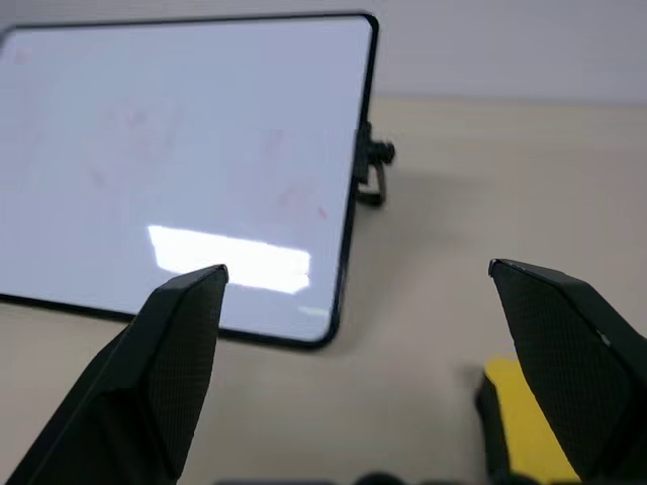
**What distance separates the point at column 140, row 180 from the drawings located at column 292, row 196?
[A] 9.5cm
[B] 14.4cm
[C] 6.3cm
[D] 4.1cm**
A

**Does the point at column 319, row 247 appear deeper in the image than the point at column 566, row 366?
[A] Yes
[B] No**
A

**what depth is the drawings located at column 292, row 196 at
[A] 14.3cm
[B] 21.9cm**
B

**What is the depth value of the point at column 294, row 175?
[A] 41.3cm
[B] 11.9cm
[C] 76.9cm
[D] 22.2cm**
D

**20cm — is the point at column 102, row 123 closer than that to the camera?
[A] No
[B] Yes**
A

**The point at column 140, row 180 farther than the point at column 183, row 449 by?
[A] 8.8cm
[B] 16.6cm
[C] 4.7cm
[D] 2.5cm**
B

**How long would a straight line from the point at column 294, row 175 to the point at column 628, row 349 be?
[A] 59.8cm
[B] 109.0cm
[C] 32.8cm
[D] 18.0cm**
D

